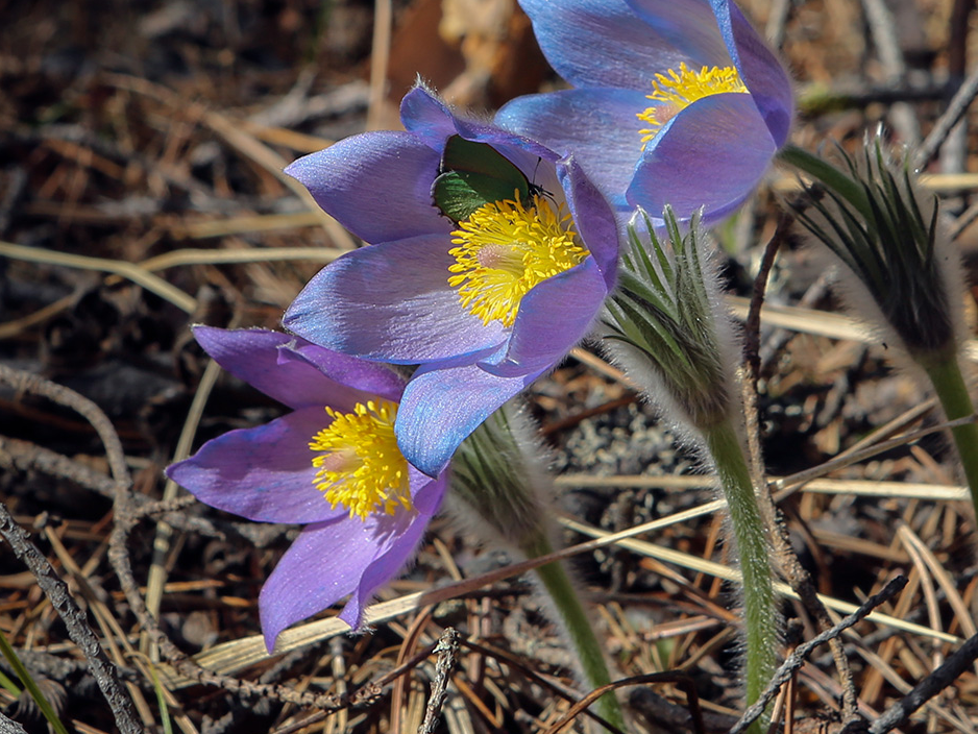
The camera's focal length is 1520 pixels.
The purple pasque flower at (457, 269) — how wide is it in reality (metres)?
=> 0.055 m
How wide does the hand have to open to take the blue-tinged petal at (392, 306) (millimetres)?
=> 19 mm
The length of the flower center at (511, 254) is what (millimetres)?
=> 21 mm
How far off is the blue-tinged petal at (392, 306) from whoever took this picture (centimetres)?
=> 24.5 cm
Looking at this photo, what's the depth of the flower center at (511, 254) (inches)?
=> 9.6 in
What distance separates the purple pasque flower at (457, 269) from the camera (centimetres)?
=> 24.6 cm
